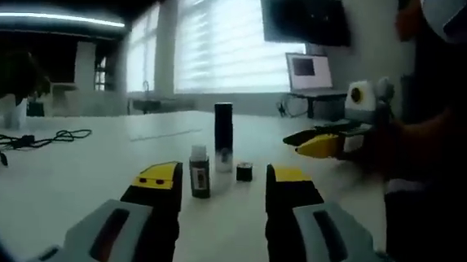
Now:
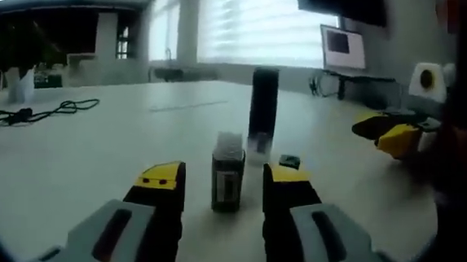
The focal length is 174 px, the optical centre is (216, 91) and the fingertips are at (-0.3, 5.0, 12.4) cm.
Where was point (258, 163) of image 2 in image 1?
[225, 171]
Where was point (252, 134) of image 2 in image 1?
[218, 150]
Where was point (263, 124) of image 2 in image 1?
[225, 142]
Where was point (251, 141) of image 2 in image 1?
[218, 154]
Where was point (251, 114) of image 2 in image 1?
[215, 135]
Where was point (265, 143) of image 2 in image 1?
[226, 155]
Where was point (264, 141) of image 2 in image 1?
[226, 154]
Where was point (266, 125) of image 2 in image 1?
[227, 142]
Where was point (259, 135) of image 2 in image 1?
[223, 150]
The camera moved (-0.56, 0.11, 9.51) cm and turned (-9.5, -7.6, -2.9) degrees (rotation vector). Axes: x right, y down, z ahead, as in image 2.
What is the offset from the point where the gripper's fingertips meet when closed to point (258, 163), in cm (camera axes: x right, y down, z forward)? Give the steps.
Match in image 1: (225, 171)
Lens distortion: small
Without the rotation = (225, 171) rotated by (9.5, 7.6, 2.9) degrees = (244, 140)
Parallax in y = 140 - 163 = -23 px
Pixels from centre = 140 - 91 = 49 px
Depth = (focal length * move down - pixels from centre * move ahead) / parallax = (174 * 0.11 - 49 * 9.51) / (-23) = (19.14 - 465.99) / (-23) = -446.85 / (-23) = 19.4 cm
Right of the camera ≈ 5.1 cm
Down from the camera ≈ 8.8 cm
Offset = (right, down, depth) - fingertips = (5.1, 8.8, 19.4) - (-0.3, 5.0, 12.4) = (5.4, 3.8, 7.0) cm
Between the fingers? no
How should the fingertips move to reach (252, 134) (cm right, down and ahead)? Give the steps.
Match in image 1: (218, 150)
Lens distortion: too large to triangulate
Depth ≈ 19.9 cm
Right of the camera ≈ 4.2 cm
Down from the camera ≈ 5.1 cm
Offset = (right, down, depth) - fingertips = (4.2, 5.1, 19.9) - (-0.3, 5.0, 12.4) = (4.5, 0.1, 7.5) cm
Between the fingers? no
